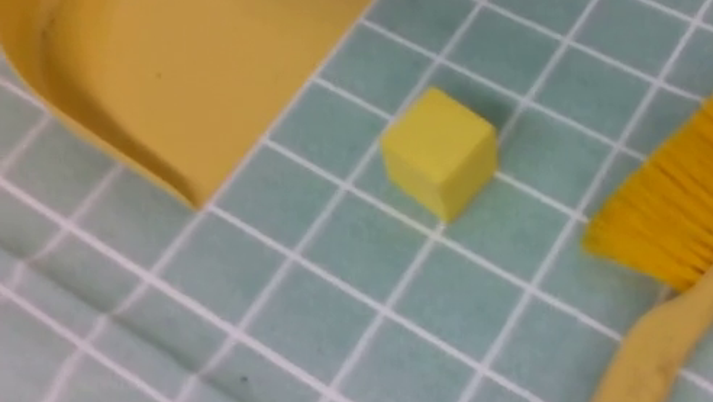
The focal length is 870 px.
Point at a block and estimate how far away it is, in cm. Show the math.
Location: (439, 147)
Endpoints: (400, 116), (480, 186)
Size in pixels = √((480 − 400)² + (186 − 116)²) = 106 px
Actual size ≈ 4.6 cm
Depth = focal length × actual size ÷ size in pixels = 870 × 4.6 ÷ 106 = 37.8 cm
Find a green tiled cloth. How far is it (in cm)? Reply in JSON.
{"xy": [294, 354], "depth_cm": 35.1}
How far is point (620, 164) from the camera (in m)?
0.381
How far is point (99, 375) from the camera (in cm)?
35.1
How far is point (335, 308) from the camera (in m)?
0.359
